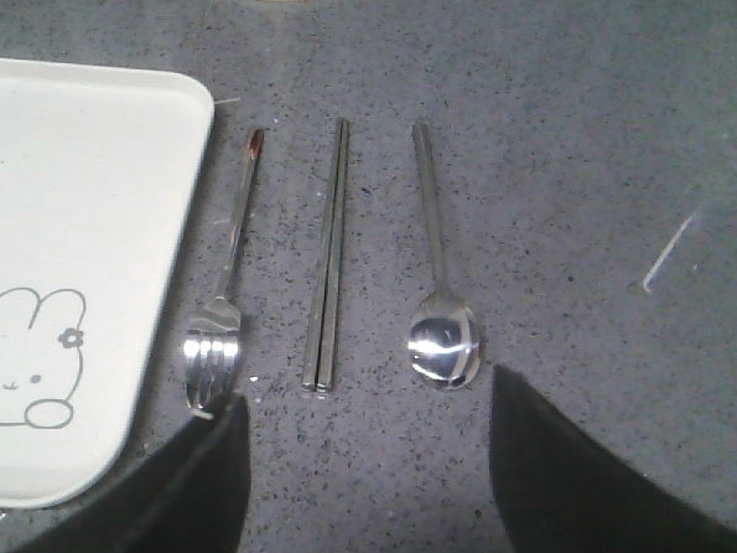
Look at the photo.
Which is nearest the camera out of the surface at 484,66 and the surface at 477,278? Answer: The surface at 477,278.
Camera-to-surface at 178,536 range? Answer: 7.8 cm.
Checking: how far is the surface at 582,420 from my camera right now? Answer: 28.9 cm.
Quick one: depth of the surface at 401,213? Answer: 35.1 cm.
